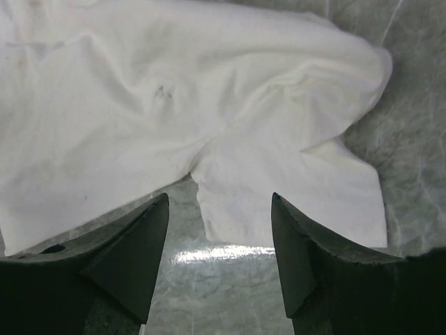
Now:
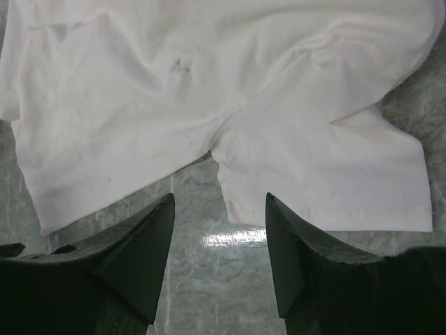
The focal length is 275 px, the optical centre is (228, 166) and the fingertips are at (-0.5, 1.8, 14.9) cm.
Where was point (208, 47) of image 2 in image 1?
[190, 77]
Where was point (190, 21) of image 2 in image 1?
[174, 52]
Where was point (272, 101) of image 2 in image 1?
[249, 129]
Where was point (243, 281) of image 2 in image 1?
[219, 297]
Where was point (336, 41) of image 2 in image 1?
[305, 80]
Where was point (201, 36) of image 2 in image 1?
[184, 67]
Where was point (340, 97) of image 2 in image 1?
[309, 128]
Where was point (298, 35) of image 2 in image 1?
[273, 72]
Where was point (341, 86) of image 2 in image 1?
[310, 119]
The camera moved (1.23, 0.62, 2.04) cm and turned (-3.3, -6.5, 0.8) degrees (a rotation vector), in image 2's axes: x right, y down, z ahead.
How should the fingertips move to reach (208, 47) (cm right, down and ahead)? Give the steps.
Match in image 1: (190, 77)
Lens distortion: small
Without the rotation = (190, 77) rotated by (3.3, 6.5, -0.8) degrees = (220, 60)
Shift in y = 60 - 47 = 13 px
Pixels from centre = 60 - 166 = -106 px
Depth = (focal length * move down - pixels from centre * move ahead) / shift = (275 * 0.62 - (-106) * 2.04) / 13 = (170.5 - (-216.24)) / 13 = 386.74 / 13 = 29.7 cm
Right of the camera = (x - centre x) * depth / focal length = (208 - 228) * 29.7 / 275 = -2.2 cm
Down from the camera = (y - centre y) * depth / focal length = (47 - 166) * 29.7 / 275 = -12.9 cm
Offset = (right, down, depth) - fingertips = (-2.2, -12.9, 29.7) - (-0.5, 1.8, 14.9) = (-1.7, -14.7, 14.8) cm
Between the fingers? no
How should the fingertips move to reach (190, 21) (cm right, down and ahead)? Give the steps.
Match in image 1: (174, 52)
Lens distortion: small
Without the rotation = (174, 52) rotated by (3.3, 6.5, -0.8) degrees = (203, 36)
Shift in y = 36 - 21 = 15 px
Pixels from centre = 36 - 166 = -130 px
Depth = (focal length * move down - pixels from centre * move ahead) / shift = (275 * 0.62 - (-130) * 2.04) / 15 = (170.5 - (-265.2)) / 15 = 435.7 / 15 = 29.0 cm
Right of the camera = (x - centre x) * depth / focal length = (190 - 228) * 29.0 / 275 = -4.0 cm
Down from the camera = (y - centre y) * depth / focal length = (21 - 166) * 29.0 / 275 = -15.3 cm
Offset = (right, down, depth) - fingertips = (-4.0, -15.3, 29.0) - (-0.5, 1.8, 14.9) = (-3.5, -17.1, 14.1) cm
Between the fingers? no
